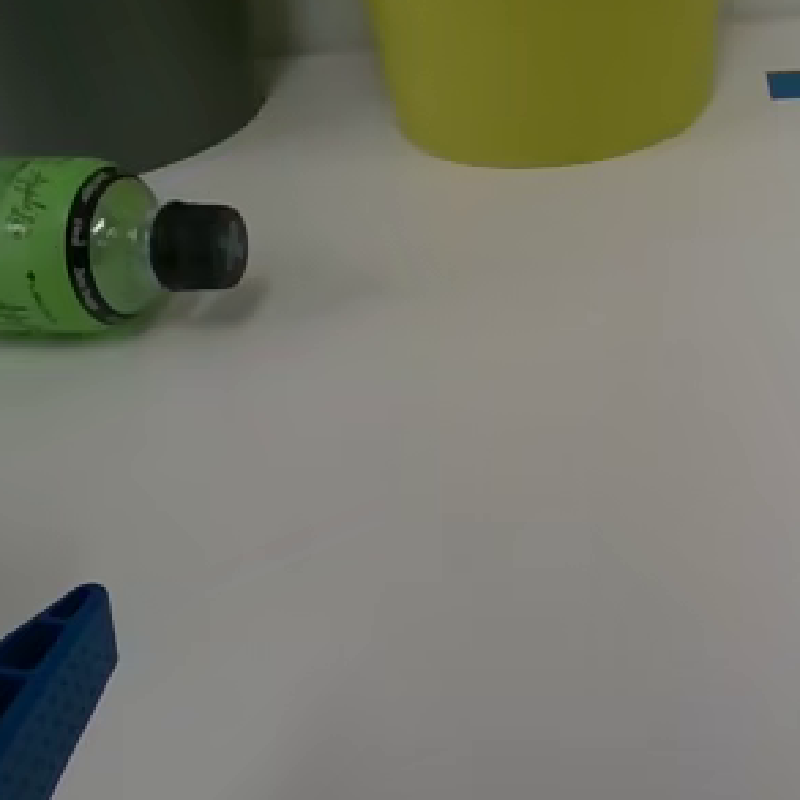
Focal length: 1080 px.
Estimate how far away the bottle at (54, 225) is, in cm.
38.3
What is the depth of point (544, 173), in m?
0.47
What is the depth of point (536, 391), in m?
0.34
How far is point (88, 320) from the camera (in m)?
0.37
